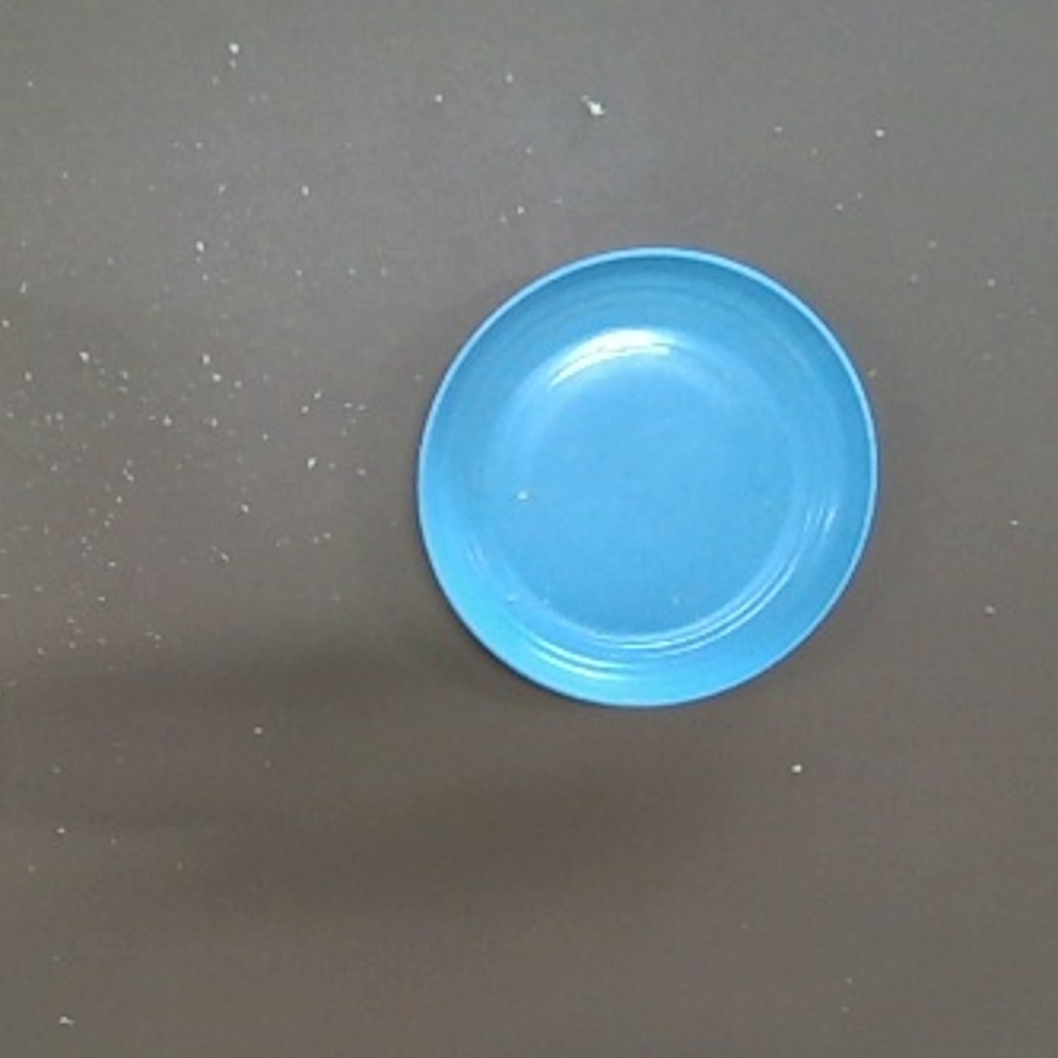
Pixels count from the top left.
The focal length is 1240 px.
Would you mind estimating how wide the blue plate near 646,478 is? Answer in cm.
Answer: around 19.7 centimeters
